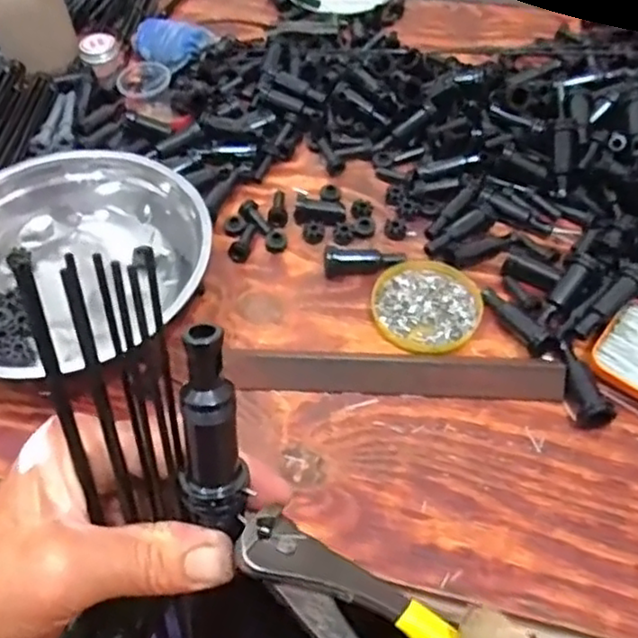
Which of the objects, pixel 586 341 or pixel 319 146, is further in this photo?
pixel 319 146

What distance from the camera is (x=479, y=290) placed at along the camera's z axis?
54.6cm

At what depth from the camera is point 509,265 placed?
55.0 cm

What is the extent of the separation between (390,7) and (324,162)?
0.298 metres

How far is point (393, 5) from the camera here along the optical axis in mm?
826

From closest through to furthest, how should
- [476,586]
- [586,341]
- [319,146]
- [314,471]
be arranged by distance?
[476,586], [314,471], [586,341], [319,146]

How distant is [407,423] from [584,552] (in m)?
0.135

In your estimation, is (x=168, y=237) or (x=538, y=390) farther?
(x=168, y=237)

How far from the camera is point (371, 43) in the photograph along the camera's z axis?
0.757 metres

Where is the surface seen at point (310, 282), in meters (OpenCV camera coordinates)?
(-0.007, -0.031, 0.565)

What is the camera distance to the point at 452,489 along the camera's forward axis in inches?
17.89

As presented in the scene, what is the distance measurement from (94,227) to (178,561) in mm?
404

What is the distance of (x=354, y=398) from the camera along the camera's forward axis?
496mm

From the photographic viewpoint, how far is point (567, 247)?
0.591 m

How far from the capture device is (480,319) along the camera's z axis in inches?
20.83

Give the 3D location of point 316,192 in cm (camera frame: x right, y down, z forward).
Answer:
(-0.3, -11.9, 63.5)

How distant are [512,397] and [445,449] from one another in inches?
2.58

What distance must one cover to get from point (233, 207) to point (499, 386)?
28.1 cm

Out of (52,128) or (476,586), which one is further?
(52,128)

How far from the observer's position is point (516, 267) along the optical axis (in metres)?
0.549

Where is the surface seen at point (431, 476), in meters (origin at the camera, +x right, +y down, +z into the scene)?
(0.075, 0.105, 0.459)

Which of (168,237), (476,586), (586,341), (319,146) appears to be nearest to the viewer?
(476,586)

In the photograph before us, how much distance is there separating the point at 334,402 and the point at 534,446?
0.461ft
